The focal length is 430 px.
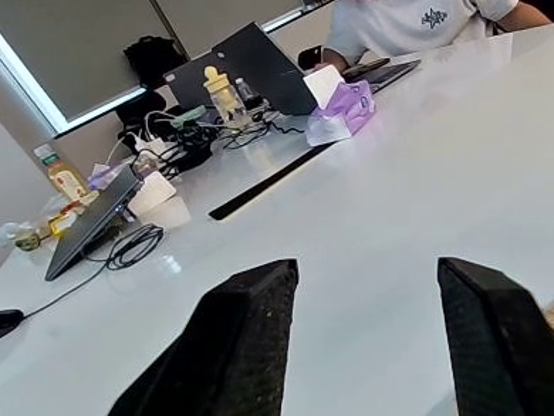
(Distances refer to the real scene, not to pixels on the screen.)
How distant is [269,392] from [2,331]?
730 millimetres

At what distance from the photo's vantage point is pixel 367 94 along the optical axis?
0.75 metres

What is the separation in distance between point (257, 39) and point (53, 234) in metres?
0.65

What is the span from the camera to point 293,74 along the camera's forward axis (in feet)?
2.89

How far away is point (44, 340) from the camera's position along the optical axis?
0.59 metres

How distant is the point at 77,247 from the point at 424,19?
88.9 cm

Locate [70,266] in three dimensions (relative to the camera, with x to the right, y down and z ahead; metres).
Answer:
(-0.351, 0.104, 0.819)

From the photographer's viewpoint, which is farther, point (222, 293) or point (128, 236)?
point (128, 236)

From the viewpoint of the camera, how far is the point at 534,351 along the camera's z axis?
56 millimetres

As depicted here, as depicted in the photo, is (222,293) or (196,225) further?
(196,225)

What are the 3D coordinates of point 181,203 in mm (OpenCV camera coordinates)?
(-175, -6, 855)

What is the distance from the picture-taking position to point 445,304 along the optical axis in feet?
0.29

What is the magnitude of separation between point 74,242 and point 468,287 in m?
0.84

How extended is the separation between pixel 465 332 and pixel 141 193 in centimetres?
87.1

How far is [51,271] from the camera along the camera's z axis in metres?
0.81

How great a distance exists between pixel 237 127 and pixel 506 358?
1.18 metres

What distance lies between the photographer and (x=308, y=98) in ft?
2.96

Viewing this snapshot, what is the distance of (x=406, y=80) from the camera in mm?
890

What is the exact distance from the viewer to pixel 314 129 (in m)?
0.75

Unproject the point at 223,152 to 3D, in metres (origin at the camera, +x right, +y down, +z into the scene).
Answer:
(-0.124, -0.132, 1.096)

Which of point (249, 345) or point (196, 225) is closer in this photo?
point (249, 345)
